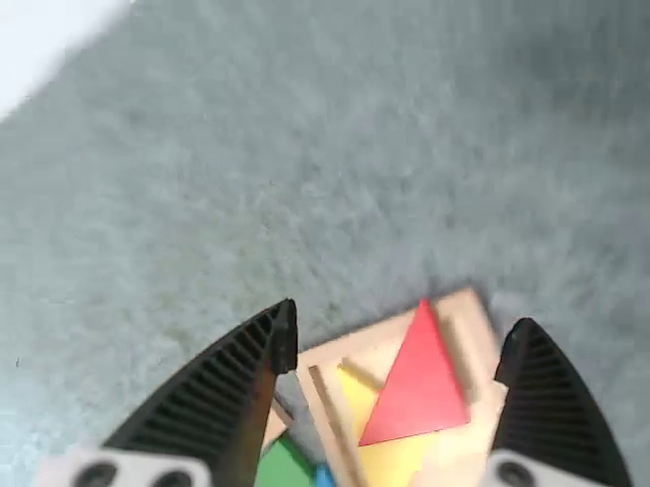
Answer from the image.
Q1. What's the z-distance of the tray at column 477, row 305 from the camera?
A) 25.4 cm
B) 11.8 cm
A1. A)

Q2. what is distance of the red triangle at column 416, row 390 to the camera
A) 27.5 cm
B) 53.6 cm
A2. A)

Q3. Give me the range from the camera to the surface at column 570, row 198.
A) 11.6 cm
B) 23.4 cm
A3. B)

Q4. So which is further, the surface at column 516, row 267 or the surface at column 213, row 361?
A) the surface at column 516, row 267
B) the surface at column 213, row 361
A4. A)

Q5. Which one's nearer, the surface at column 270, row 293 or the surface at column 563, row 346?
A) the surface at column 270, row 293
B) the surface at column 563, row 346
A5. B)

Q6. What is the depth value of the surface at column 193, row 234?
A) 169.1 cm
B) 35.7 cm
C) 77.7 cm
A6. B)

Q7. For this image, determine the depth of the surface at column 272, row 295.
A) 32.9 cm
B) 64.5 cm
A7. A)

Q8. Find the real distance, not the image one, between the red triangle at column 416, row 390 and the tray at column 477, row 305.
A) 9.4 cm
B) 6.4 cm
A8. B)

